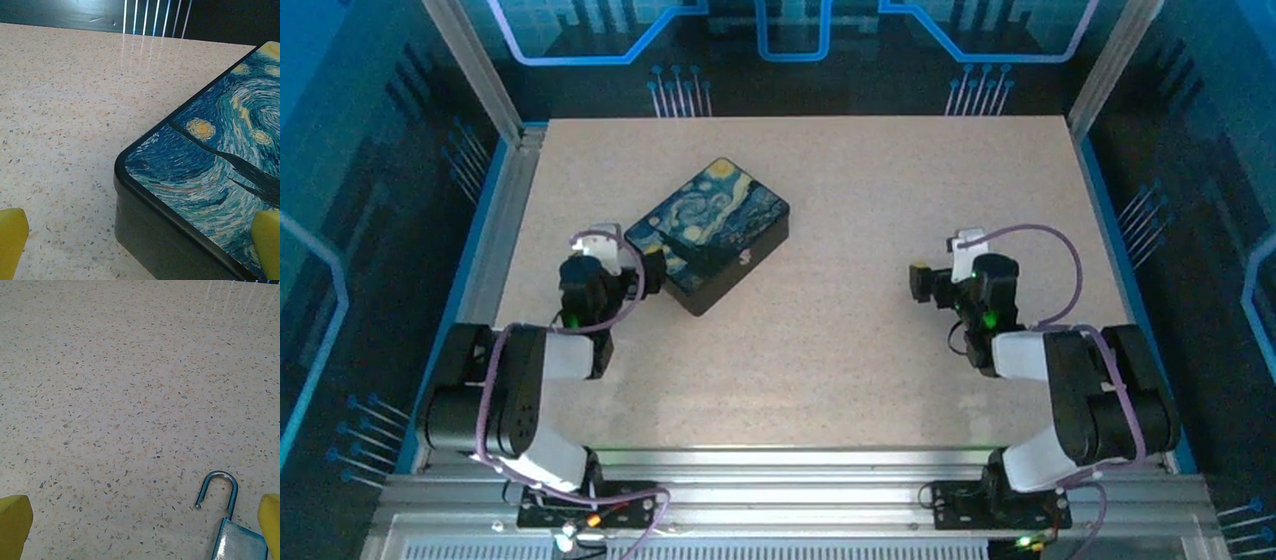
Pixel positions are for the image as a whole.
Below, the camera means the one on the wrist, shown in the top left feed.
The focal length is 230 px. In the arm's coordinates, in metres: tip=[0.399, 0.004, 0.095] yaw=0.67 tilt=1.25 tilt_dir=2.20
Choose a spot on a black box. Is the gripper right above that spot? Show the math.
Black box: at (229, 151)
Where the gripper would land: (123, 277)
Gap right in the picture ≈ 0.053 m
Gap up in the picture ≈ 0.047 m
Picture right, in the arm's axes = (cos(yaw), sin(yaw)) = (cos(0.67), sin(0.67)) = (0.784, 0.621)
Picture up, in the arm's axes = (-sin(yaw), cos(yaw)) = (-0.621, 0.784)
Move = gap right × picture right + gap up × picture up = 0.053 × (0.784, 0.621) + 0.047 × (-0.621, 0.784) = (0.012, 0.070) m
Goal = tip + move = (0.399, 0.004) + (0.012, 0.070) = (0.411, 0.074) m
Distance to move = √(0.012² + 0.070²) = 0.071 m
Lined up (within 0.02 m)? 0.071 ≥ 0.02, so no
